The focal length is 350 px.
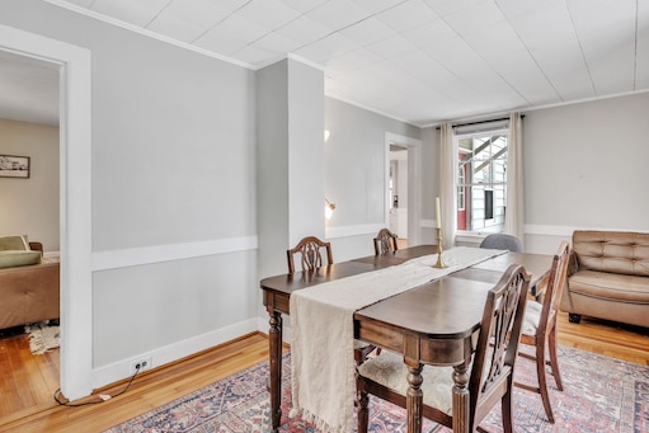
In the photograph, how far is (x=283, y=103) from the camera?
2911mm

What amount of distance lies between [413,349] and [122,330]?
2128mm

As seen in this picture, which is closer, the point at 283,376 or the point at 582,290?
the point at 283,376

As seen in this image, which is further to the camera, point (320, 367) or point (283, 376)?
point (283, 376)

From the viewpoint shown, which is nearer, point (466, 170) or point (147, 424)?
point (147, 424)

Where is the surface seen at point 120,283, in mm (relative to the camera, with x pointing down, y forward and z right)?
(459, 2433, -1400)

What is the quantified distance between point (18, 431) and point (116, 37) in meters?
2.39

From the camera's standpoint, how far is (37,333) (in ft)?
10.7

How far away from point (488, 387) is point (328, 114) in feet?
10.5

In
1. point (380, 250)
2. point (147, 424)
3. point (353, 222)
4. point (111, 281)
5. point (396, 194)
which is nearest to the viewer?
point (147, 424)

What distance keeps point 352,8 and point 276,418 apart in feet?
7.80

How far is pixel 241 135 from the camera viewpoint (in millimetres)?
3073

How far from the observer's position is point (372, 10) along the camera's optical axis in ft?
7.10

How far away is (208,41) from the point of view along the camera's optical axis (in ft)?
8.63

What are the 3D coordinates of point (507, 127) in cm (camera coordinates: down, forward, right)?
(-121, 460, 248)

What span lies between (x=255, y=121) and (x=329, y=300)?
2.15 metres

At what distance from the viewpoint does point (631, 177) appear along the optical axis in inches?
148

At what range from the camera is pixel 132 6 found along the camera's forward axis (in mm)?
2164

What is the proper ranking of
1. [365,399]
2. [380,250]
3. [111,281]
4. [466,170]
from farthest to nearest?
[466,170], [380,250], [111,281], [365,399]

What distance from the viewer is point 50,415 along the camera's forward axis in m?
2.05

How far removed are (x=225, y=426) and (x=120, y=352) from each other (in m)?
1.02

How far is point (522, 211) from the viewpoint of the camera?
14.6 feet

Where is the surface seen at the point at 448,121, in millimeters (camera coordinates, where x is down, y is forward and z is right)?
(-1421, 5074, 1856)
